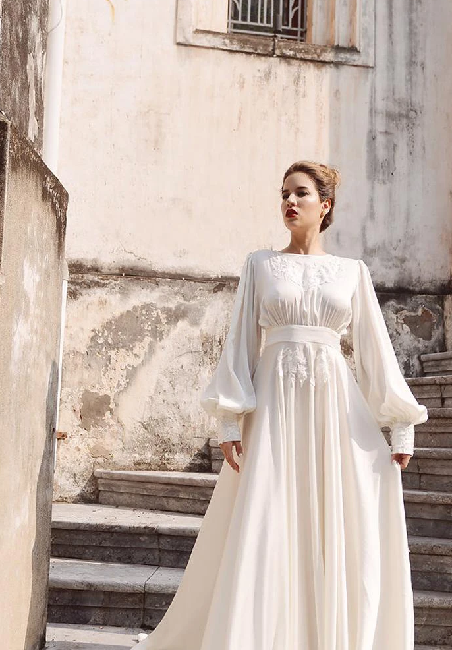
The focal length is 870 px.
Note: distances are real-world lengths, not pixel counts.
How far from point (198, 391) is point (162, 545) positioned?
75.2 inches

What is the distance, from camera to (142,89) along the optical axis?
6.80m

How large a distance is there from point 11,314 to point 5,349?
0.42ft

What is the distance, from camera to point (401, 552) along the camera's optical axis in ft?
10.4

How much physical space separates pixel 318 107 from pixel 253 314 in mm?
4008

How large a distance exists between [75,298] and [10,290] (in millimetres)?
3497

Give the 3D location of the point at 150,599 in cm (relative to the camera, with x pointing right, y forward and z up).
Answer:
(-36, 409, -130)

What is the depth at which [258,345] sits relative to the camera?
348 centimetres

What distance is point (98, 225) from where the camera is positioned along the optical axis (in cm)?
661

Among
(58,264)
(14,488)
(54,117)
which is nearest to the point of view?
(14,488)

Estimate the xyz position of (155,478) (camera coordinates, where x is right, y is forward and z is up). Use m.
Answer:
(-0.47, 5.69, -1.01)

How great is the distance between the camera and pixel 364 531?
10.3 ft

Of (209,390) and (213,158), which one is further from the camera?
(213,158)

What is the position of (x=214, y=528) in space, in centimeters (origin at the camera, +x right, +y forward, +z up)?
(-5, 336, -79)

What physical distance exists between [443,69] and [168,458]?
3.92 meters

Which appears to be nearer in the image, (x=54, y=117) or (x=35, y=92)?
(x=35, y=92)

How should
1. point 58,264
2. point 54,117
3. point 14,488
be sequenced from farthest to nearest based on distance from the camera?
point 54,117
point 58,264
point 14,488

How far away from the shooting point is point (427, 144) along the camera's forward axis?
23.6ft

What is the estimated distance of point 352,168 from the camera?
704 cm

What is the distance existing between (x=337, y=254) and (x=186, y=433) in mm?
1831

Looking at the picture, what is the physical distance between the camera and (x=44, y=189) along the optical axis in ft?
11.0

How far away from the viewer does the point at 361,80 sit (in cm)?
713

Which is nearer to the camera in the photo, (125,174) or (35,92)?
(35,92)
